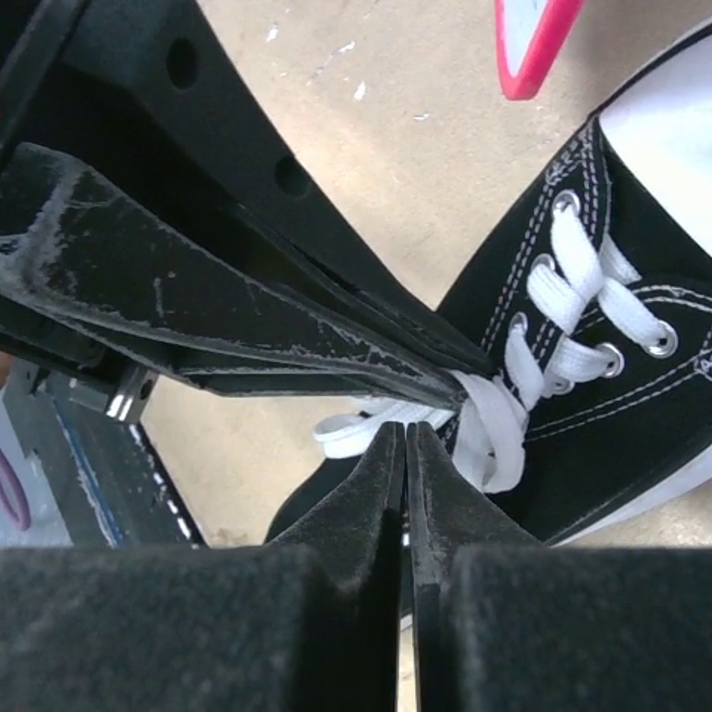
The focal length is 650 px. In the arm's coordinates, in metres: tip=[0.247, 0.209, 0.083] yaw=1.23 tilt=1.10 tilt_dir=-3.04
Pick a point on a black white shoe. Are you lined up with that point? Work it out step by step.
Black white shoe: pixel (674, 292)
Where the gripper would land if lowered straight down: (522, 422)
Error right in the picture ~ 0.048 m
Error up in the picture ~ 0.032 m
Picture right, in the arm's axes = (cos(yaw), sin(yaw)) = (cos(1.23), sin(1.23)) = (0.334, 0.942)
Picture up, in the arm's axes = (-sin(yaw), cos(yaw)) = (-0.942, 0.334)
Move = error right * picture right + error up * picture up = 0.048 * (0.334, 0.942) + 0.032 * (-0.942, 0.334) = (-0.014, 0.056) m
Goal = tip + move = (0.247, 0.209) + (-0.014, 0.056) = (0.233, 0.265) m
Length of the move = sqrt((-0.014)**2 + 0.056**2) = 0.058 m
Lined up (within 0.02 m)? 0.058 >= 0.02, so no
